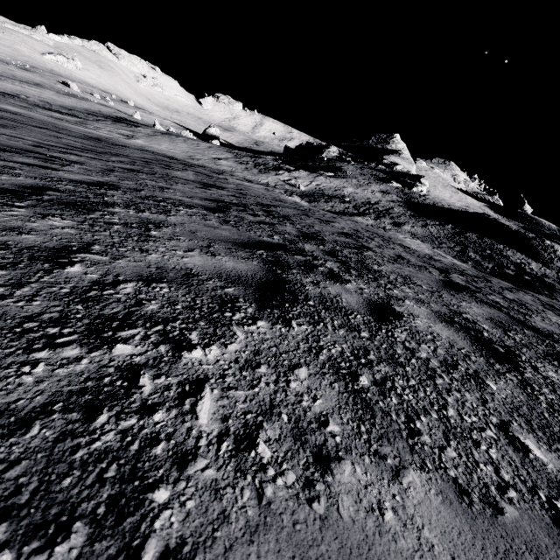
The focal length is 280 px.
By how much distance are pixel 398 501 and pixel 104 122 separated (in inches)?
1490

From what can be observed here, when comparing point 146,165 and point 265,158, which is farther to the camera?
point 265,158

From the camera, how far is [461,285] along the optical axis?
6113 mm

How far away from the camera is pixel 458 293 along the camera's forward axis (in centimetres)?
505

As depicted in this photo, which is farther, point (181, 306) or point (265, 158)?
point (265, 158)

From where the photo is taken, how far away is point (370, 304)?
9.43 feet

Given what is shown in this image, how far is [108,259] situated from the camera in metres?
1.99

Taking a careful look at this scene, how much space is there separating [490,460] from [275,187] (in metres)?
26.0

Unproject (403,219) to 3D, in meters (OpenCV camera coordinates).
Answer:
(11.25, -5.52, 25.44)

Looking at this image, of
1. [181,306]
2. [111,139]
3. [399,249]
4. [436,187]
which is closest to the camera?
[181,306]

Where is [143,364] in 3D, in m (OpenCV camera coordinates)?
(-0.56, 0.34, 1.14)

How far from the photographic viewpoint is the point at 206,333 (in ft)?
4.88

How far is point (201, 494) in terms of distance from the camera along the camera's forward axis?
29.5 inches

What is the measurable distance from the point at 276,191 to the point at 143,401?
22.2 meters

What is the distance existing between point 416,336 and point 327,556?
1.99 meters

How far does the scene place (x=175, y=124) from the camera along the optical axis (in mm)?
75000

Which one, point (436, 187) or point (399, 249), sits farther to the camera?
point (436, 187)

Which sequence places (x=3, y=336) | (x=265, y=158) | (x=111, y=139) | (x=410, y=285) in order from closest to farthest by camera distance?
(x=3, y=336)
(x=410, y=285)
(x=111, y=139)
(x=265, y=158)

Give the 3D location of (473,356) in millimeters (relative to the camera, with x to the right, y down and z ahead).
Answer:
(1617, 639, 2336)

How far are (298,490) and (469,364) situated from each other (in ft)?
6.30

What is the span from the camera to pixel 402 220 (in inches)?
977

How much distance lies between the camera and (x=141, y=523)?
2.14 ft

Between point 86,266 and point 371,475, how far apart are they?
75.6 inches
